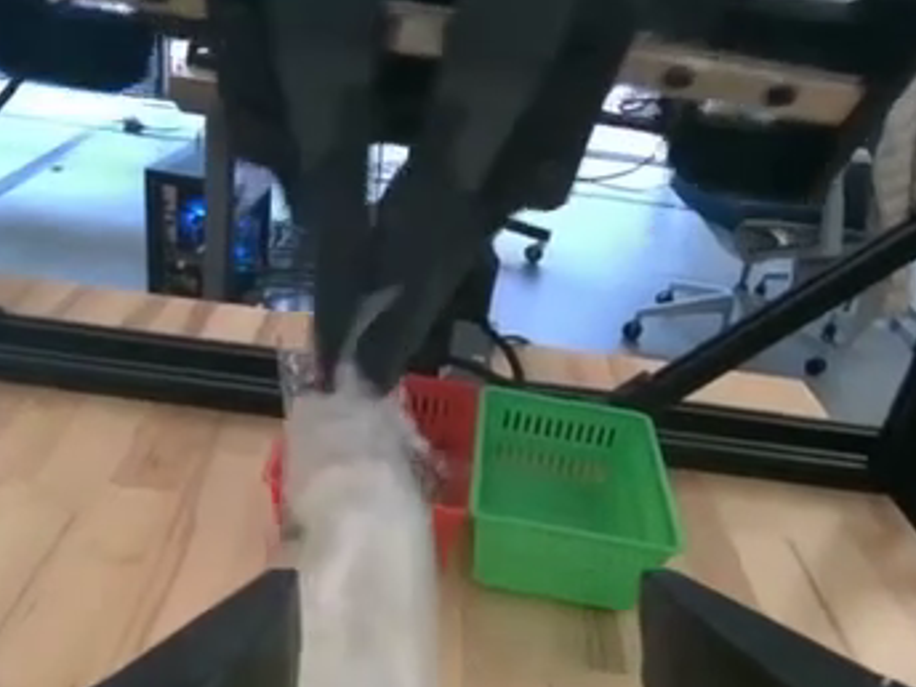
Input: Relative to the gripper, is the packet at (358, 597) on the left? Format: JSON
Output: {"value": true}
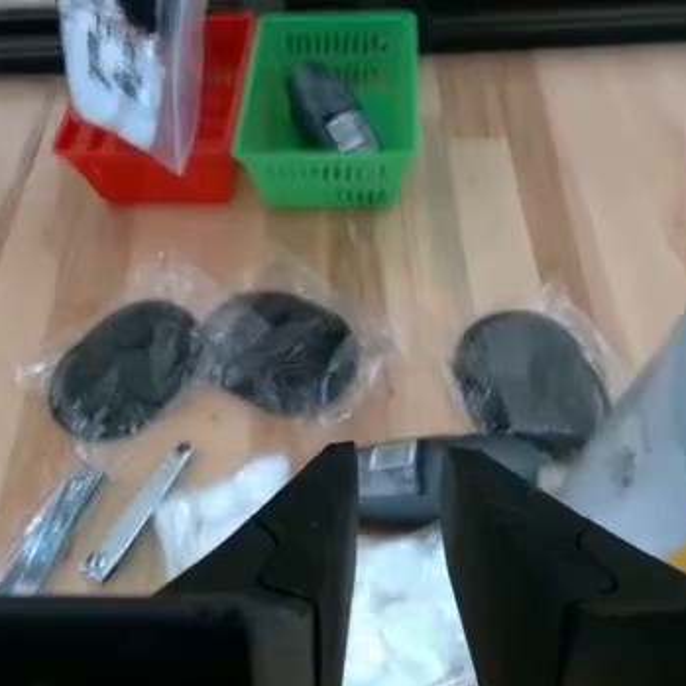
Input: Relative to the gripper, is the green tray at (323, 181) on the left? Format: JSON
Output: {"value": true}
